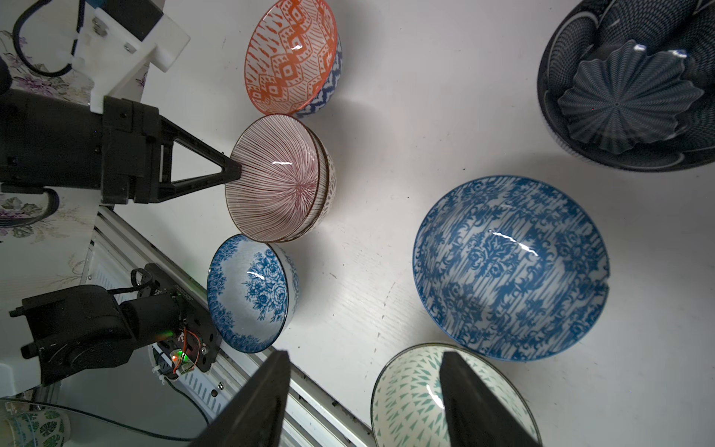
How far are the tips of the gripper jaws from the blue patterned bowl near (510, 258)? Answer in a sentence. The distance from the fingertips to the blue patterned bowl near (510, 258) is 17.1 cm.
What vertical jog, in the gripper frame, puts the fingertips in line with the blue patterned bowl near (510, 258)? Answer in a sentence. In the gripper's own frame, the vertical correction needed to align with the blue patterned bowl near (510, 258) is 3.0 cm down.
